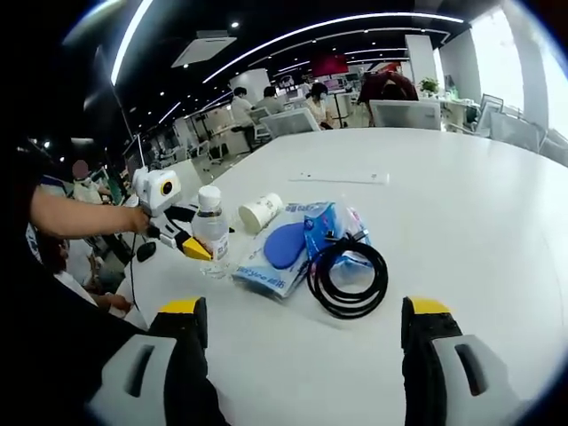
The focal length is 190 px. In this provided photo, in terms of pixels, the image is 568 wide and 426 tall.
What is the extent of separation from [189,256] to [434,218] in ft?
1.484

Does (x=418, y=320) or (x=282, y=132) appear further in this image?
(x=282, y=132)

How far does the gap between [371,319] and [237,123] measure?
371.0 centimetres

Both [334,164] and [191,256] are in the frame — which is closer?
[191,256]

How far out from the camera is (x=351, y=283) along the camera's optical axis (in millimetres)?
266

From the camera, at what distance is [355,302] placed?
0.230m

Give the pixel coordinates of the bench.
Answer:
[462, 187]

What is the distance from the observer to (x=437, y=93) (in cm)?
194.2

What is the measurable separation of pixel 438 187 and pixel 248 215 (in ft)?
1.541

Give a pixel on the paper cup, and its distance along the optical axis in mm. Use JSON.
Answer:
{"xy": [262, 213], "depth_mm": 404}

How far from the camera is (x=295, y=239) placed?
356 mm

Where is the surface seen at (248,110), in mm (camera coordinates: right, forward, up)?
(-911, 2874, 1896)

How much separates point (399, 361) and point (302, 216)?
322 millimetres

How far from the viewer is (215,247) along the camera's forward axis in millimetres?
261

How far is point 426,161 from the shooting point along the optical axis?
1.602 feet

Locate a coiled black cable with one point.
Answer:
(349, 277)

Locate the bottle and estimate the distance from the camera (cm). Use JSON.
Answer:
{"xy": [211, 232], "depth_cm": 25.0}

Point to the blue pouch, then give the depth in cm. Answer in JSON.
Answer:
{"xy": [284, 245], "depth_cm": 34.9}

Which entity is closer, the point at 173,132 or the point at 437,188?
the point at 437,188

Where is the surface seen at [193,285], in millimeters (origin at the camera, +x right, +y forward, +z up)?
(-229, 339, -147)

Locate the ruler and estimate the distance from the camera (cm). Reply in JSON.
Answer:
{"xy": [343, 177], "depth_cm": 52.2}

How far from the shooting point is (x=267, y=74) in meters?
4.482

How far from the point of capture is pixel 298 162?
704 mm
